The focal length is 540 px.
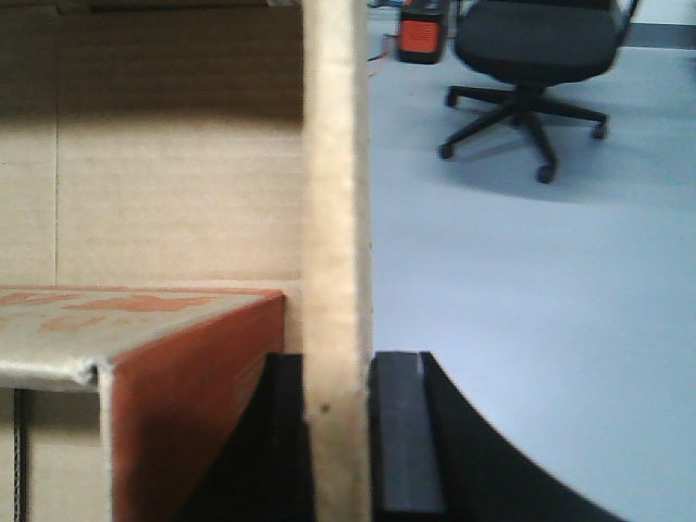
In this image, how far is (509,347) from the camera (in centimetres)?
111.9

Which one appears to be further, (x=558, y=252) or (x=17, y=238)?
(x=558, y=252)

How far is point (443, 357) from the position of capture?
3.657 feet

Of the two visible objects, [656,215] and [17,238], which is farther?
[656,215]

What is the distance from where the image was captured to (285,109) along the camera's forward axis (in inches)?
10.32

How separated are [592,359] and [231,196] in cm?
108.5

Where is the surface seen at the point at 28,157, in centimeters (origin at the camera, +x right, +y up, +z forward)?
(-16.4, 4.5, 27.9)

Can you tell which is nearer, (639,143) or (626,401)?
(626,401)

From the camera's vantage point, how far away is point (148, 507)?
0.111 meters

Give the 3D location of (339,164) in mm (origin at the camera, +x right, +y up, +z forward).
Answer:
(-2, 15, 103)

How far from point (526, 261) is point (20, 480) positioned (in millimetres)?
1202

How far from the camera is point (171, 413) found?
0.116 meters

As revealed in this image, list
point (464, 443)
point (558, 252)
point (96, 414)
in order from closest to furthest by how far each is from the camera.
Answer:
point (464, 443), point (96, 414), point (558, 252)

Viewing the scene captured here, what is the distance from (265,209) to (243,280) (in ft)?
0.120

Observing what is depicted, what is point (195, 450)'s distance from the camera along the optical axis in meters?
0.135

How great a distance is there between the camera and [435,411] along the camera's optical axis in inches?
3.47

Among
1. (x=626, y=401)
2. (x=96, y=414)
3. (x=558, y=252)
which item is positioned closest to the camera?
(x=96, y=414)

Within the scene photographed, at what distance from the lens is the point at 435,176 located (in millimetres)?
1498

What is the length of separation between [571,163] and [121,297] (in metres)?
1.530

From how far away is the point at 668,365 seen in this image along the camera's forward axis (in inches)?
45.24

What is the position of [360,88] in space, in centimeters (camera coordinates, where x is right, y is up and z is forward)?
(0.2, 3.2, 11.1)

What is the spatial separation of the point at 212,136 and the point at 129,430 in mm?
184

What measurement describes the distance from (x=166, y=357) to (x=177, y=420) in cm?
1.4
